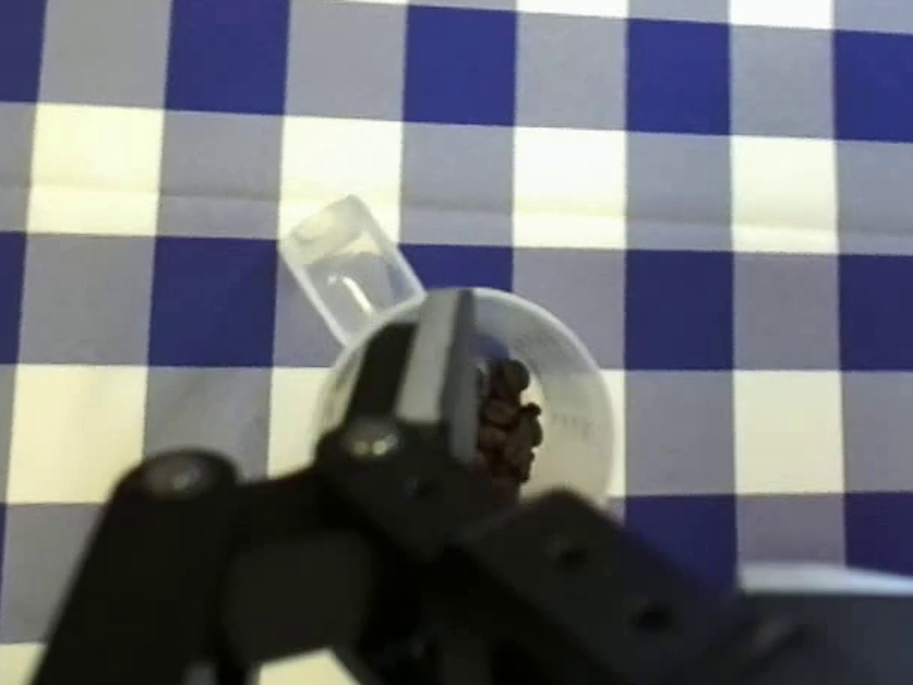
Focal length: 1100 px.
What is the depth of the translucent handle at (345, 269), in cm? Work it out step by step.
Physical size ≈ 3.4 cm
Endpoints: (307, 295), (390, 240)
Apparent size = √((390 − 307)² + (295 − 240)²) = 100 px
Depth = focal length × physical size ÷ apparent size = 1100 × 3.4 ÷ 100 = 37.4 cm
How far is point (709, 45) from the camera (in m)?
0.41
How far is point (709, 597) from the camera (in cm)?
8.7
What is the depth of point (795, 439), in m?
0.40
